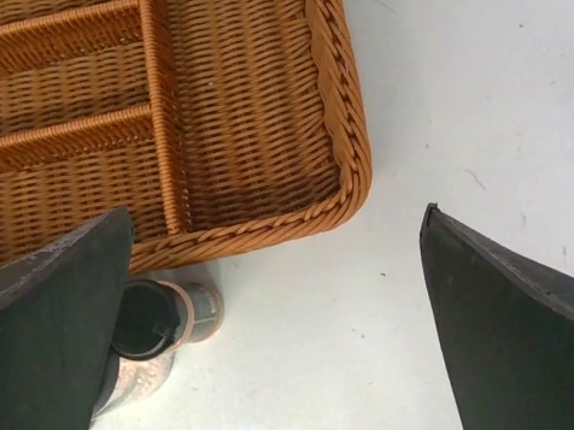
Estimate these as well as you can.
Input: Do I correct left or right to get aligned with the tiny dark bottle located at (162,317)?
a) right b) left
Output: b
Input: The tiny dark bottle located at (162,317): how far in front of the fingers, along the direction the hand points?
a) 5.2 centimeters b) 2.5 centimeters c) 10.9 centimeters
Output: b
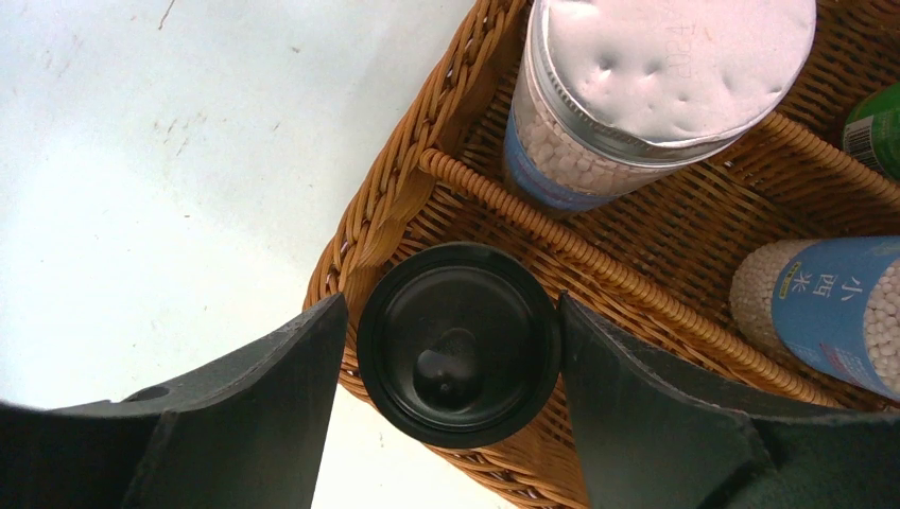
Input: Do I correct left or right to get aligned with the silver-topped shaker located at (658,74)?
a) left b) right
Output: b
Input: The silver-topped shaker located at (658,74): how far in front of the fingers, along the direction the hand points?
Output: 0.8 centimeters
